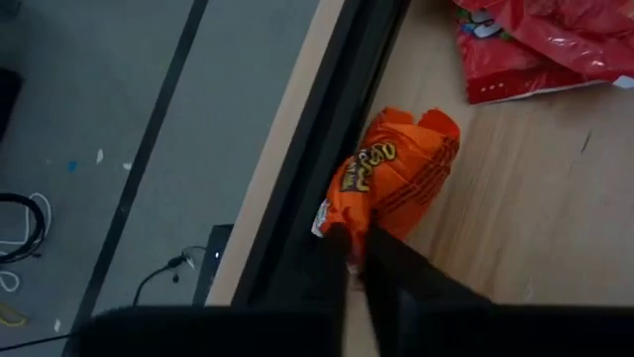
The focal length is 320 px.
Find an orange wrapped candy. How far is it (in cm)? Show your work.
Pixel: (401, 169)
Edge pixels: (351, 156), (426, 209)
Size in the image = √((426 - 351)² + (209 - 156)²) = 92 px
True size ≈ 3.1 cm
Depth = focal length × true size / size in the image = 320 × 3.1 / 92 = 10.8 cm
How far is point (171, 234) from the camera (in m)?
1.193
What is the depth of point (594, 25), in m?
0.098
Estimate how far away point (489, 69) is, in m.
0.113
